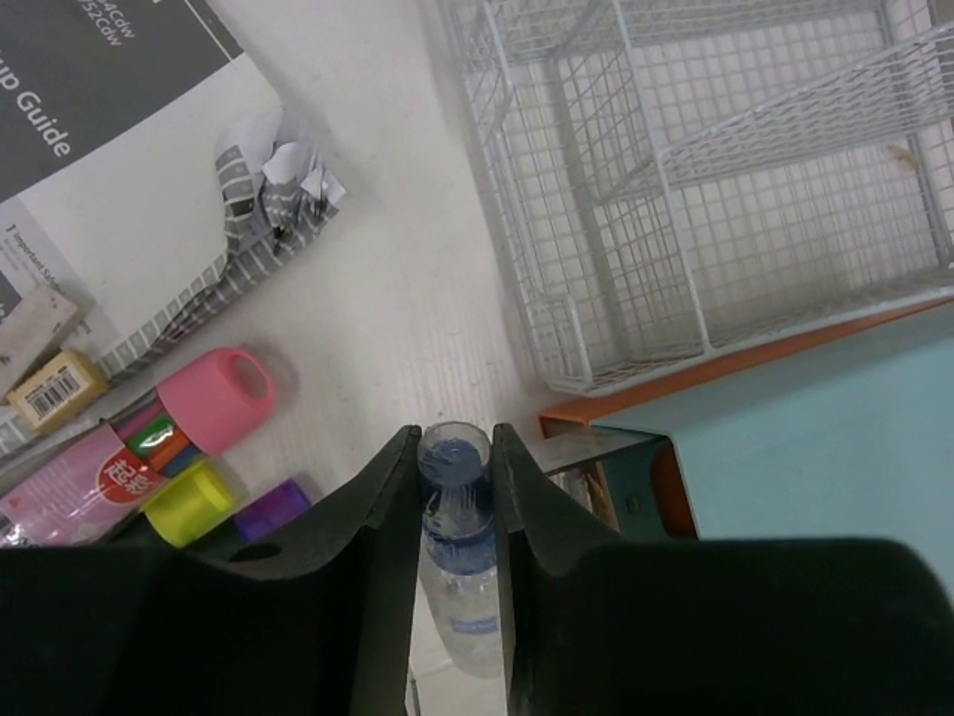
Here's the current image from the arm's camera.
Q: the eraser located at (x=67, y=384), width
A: approximately 24 mm
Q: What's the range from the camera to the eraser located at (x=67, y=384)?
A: approximately 252 mm
